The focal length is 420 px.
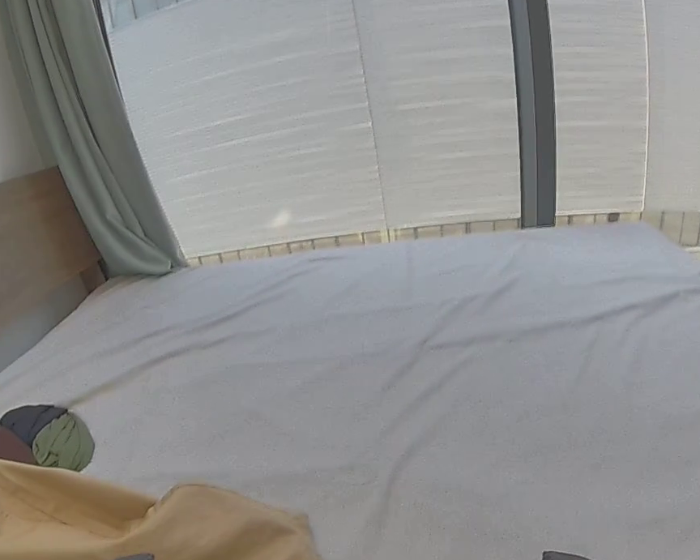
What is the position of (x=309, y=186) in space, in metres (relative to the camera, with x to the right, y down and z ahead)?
(-0.142, -0.327, 1.463)

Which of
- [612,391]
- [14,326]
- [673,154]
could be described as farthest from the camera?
[673,154]

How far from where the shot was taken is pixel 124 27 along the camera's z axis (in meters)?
1.270

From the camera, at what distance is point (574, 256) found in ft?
3.385

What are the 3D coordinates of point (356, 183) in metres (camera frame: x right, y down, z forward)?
(0.023, -0.335, 1.454)

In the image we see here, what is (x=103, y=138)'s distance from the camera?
1270mm

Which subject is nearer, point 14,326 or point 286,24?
point 14,326

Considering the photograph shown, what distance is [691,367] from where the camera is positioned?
55.5 centimetres

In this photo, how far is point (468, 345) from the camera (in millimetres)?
724

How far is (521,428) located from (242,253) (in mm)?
1250

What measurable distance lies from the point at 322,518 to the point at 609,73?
56.85 inches

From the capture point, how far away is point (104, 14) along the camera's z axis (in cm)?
125.1

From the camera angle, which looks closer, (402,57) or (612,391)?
(612,391)

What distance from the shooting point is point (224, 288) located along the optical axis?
120.5 cm

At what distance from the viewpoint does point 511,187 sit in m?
1.428

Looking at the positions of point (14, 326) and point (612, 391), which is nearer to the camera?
point (612, 391)

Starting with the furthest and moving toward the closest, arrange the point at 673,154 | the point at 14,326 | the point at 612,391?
1. the point at 673,154
2. the point at 14,326
3. the point at 612,391

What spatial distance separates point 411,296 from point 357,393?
362 millimetres

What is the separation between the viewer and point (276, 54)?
4.296 feet

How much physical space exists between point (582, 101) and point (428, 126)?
1.648ft

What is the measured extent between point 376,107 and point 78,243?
1.160m

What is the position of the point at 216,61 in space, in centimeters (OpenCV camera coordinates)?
(-43.9, -74.5, 131.8)

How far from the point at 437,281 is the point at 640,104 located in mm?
940
